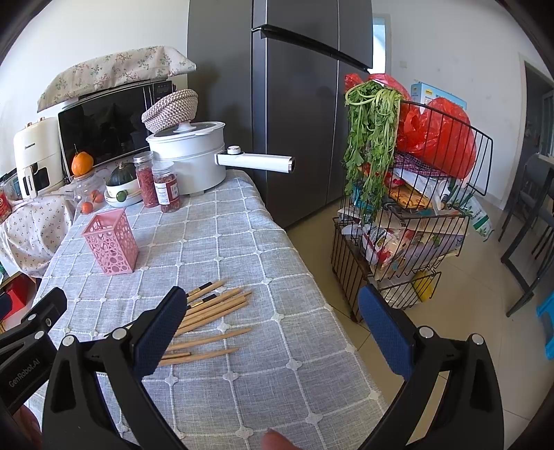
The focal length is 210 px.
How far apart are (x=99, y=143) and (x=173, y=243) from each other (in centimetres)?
52.6

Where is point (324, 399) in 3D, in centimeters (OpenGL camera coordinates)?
(5.6, -18.3, -16.9)

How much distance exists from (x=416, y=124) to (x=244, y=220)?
1.270 ft

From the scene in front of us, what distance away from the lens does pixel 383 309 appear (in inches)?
3.20

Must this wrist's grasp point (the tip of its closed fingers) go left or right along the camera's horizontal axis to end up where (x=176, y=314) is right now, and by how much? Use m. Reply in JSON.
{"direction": "left", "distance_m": 0.049}

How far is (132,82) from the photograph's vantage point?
0.485 metres

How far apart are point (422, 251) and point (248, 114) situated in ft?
2.166

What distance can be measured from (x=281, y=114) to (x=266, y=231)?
1.413 ft

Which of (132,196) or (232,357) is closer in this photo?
(232,357)

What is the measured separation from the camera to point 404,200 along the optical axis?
32.3 centimetres

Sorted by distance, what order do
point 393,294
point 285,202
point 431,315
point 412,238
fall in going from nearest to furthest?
1. point 412,238
2. point 393,294
3. point 431,315
4. point 285,202

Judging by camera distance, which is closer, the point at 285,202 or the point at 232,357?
the point at 232,357

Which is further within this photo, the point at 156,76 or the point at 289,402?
the point at 156,76

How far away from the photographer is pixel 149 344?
0.065 m

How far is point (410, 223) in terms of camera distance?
1.291 feet

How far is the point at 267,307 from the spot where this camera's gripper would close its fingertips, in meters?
0.169

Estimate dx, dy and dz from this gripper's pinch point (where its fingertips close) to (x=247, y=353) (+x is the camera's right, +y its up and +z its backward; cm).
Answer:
(-3.1, -11.3, -9.4)

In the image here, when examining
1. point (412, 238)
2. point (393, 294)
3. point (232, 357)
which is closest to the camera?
point (232, 357)

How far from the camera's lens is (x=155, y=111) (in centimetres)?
44.6

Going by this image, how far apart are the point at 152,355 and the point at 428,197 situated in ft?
1.497

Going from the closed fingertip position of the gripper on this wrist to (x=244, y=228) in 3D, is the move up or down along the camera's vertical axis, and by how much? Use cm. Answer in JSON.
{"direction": "up", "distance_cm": 3.8}

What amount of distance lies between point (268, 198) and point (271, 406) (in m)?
0.669

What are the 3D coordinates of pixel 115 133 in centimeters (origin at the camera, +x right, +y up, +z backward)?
(-55.1, 33.5, -54.1)

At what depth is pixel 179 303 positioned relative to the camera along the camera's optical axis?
0.317 feet

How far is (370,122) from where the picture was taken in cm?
31.3

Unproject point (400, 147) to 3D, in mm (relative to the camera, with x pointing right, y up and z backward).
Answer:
(221, 141, -303)

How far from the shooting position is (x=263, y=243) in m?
0.403
